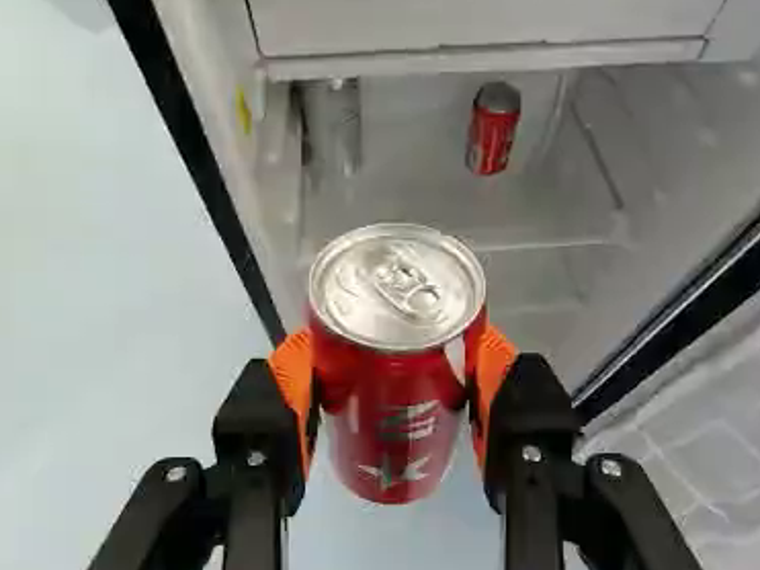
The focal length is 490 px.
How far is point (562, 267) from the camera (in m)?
0.664
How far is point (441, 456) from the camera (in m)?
0.189
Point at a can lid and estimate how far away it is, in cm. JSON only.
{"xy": [396, 286], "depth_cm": 16.5}
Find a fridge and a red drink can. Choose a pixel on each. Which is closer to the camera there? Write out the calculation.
Fridge: pixel (750, 226), depth ≈ 42.7 cm
Red drink can: pixel (382, 390), depth ≈ 15.2 cm
Comparison: 15.2 < 42.7
Closer: red drink can
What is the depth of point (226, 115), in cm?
28.1
